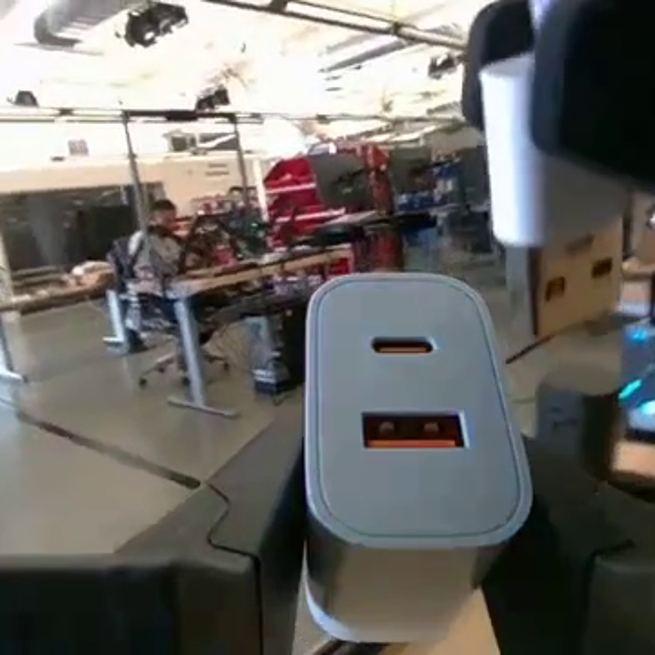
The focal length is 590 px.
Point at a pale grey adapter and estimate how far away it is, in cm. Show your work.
Pixel: (406, 410)
Edges: (305, 457), (525, 459)
Size in pixels = sqrt((525 - 305)^2 + (459 - 457)^2) = 220 px
Actual size ≈ 2.7 cm
Distance = focal length * actual size / size in pixels = 590 * 2.7 / 220 = 7.2 cm
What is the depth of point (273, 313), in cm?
354.4
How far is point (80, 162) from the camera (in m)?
4.62
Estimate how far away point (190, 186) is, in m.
4.43
